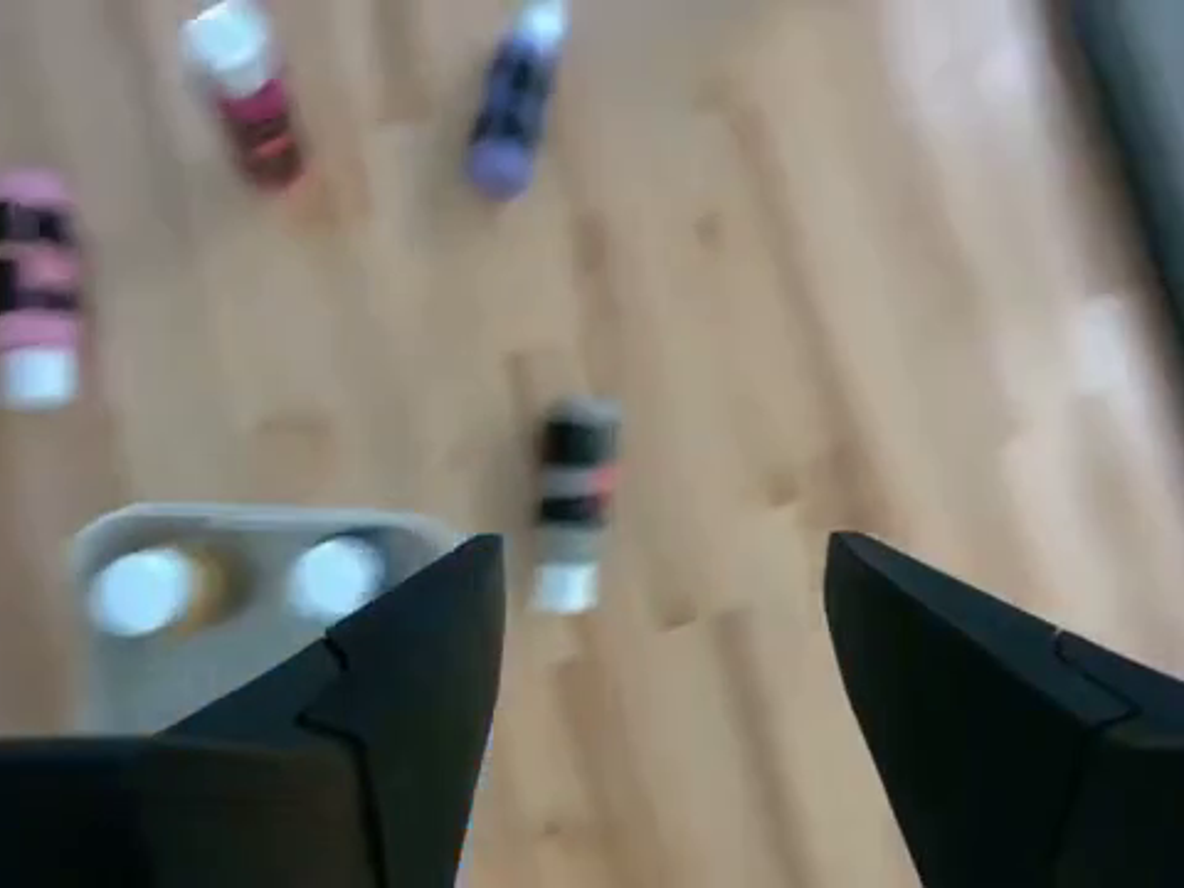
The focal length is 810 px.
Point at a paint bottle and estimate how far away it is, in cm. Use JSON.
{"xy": [230, 48], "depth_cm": 30.1}
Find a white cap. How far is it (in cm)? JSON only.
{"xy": [38, 371], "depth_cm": 33.4}
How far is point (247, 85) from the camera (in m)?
0.31
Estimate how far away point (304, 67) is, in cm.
40.7
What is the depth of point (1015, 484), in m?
0.46
